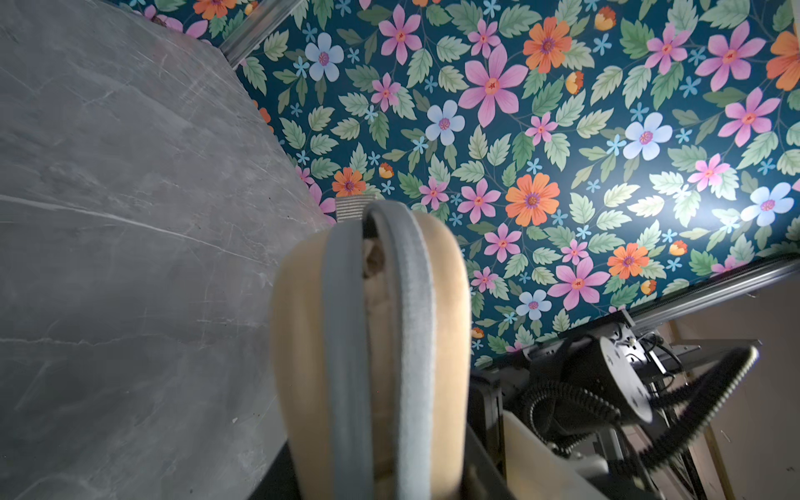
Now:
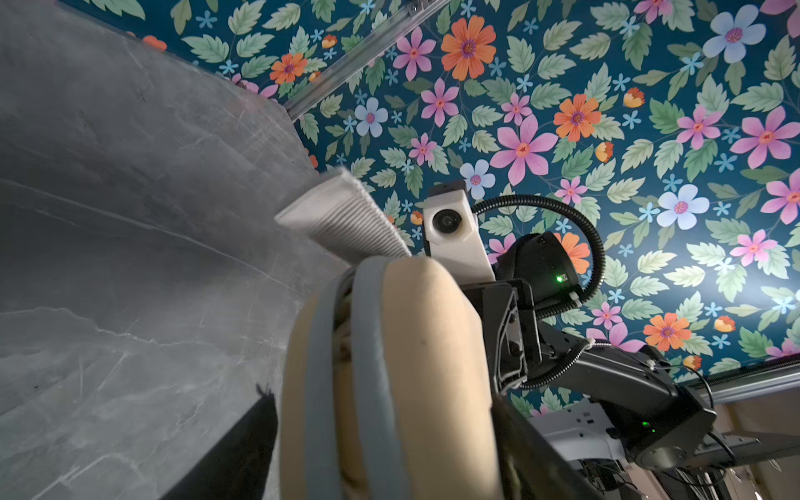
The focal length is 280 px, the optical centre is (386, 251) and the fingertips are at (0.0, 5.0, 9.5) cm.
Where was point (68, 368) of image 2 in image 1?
out of view
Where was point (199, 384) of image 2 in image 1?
[154, 380]
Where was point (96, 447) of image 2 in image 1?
[27, 473]
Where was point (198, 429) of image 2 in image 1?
[161, 426]
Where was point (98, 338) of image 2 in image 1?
[5, 350]
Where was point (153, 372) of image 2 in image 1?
[89, 377]
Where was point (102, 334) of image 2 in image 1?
[9, 345]
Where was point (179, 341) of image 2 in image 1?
[119, 337]
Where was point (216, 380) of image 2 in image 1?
[175, 372]
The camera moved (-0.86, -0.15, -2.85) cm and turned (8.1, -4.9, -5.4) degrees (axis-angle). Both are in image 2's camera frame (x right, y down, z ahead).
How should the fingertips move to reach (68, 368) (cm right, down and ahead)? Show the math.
Match in image 1: out of view, so can't triangulate
Depth by eye ~ 19.7 cm
Right of the camera ~ -22.5 cm
Down from the camera ~ 7.7 cm
From the fingertips = (right, down, depth) - fingertips = (-22.5, 7.7, 19.7) - (0.0, 5.0, 9.5) = (-22.5, 2.7, 10.2) cm
Is that point where the fingertips would close? no
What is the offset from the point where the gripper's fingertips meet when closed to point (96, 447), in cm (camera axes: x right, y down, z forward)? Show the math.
Match in image 1: (27, 473)
Lens distortion: small
Corrected for the turn = (27, 473) rotated by (-8.1, 4.9, 5.4) degrees = (28, 480)
Parallax in x = 28 - 96 = -68 px
Pixels from centre = 28 - 386 = -358 px
Depth = (focal length * move right - pixels from centre * move ahead) / parallax = (280 * (-0.86) - (-358) * (-2.85)) / (-68) = (-240.8 - 1020.3) / (-68) = -1261.1 / (-68) = 18.5 cm
Right of the camera ~ -19.3 cm
Down from the camera ~ 12.2 cm
From the fingertips = (right, down, depth) - fingertips = (-19.3, 12.2, 18.5) - (0.0, 5.0, 9.5) = (-19.3, 7.2, 9.0) cm
Is that point where the fingertips would close? no
